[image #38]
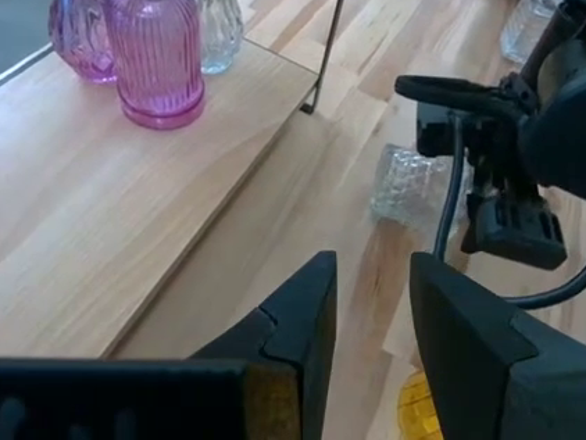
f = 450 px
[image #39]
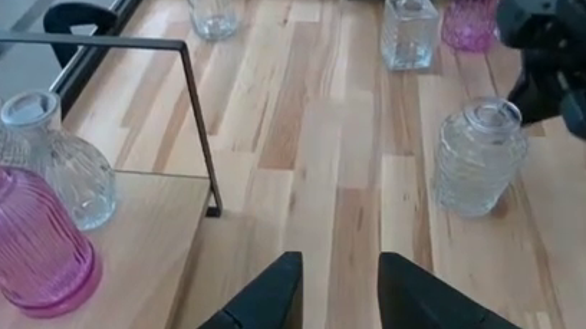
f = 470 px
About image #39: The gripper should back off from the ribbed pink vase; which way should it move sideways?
right

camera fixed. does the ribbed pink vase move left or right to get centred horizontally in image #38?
right

